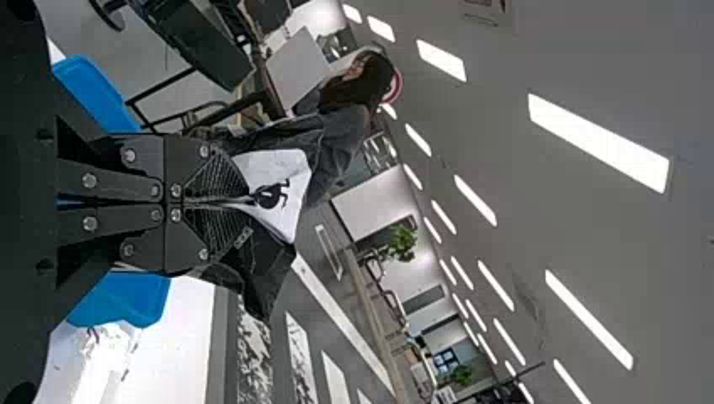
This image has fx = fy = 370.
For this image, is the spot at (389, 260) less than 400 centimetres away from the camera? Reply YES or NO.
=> NO
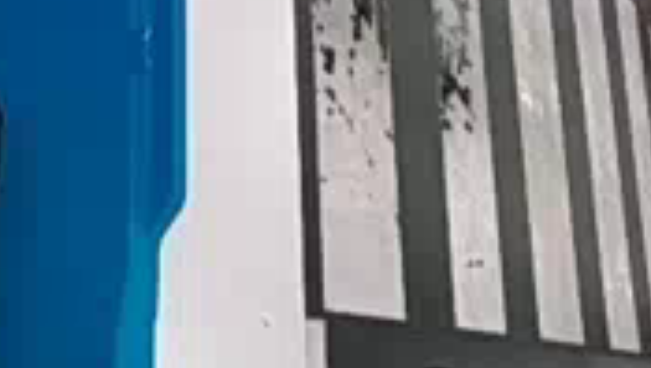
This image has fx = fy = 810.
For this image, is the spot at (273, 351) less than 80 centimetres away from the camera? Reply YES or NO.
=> YES
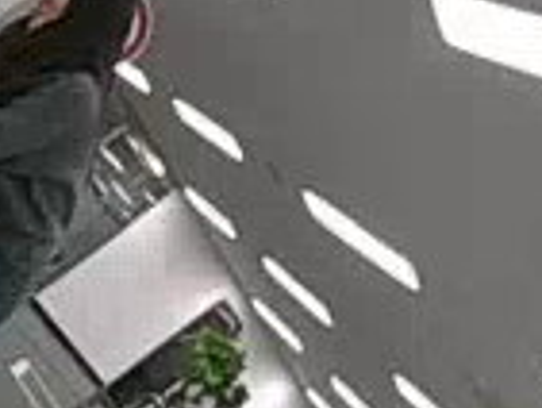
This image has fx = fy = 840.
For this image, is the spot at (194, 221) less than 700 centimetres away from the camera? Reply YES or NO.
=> NO
